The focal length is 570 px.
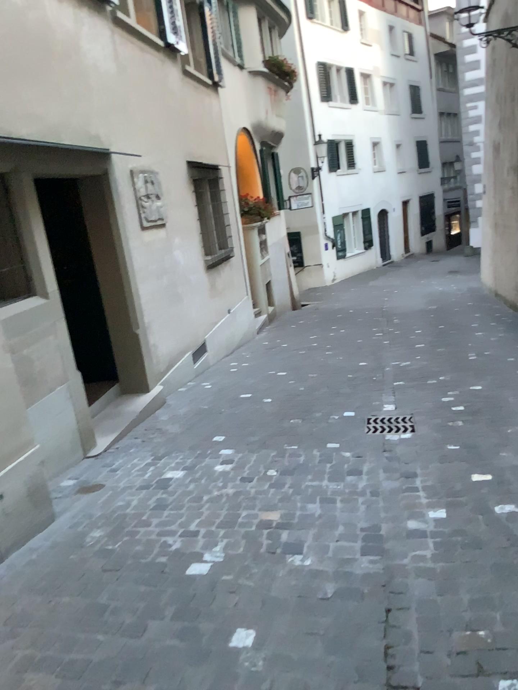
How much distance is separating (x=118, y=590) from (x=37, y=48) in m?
3.89

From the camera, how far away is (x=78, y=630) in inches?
84.1

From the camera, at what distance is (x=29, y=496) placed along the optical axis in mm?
2996

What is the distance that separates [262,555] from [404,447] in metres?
1.61

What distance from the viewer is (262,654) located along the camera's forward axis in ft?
6.38

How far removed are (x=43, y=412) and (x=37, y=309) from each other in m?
0.70

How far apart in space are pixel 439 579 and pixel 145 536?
1.42 metres

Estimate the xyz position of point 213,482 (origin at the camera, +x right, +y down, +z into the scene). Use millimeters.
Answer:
(-277, 900, 3545)

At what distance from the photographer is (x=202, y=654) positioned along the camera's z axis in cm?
197

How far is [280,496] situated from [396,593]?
3.59 ft

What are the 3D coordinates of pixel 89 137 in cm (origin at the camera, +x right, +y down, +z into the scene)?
(-143, -170, 486)

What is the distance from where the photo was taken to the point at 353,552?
2578 millimetres

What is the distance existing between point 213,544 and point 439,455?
5.44 ft

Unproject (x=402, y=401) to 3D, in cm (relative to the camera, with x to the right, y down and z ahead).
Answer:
(124, 55, 491)

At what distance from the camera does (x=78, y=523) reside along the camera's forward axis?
3098 millimetres

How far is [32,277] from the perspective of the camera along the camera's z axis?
3.99m

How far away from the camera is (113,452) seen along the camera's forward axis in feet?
14.3

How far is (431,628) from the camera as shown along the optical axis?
202 centimetres
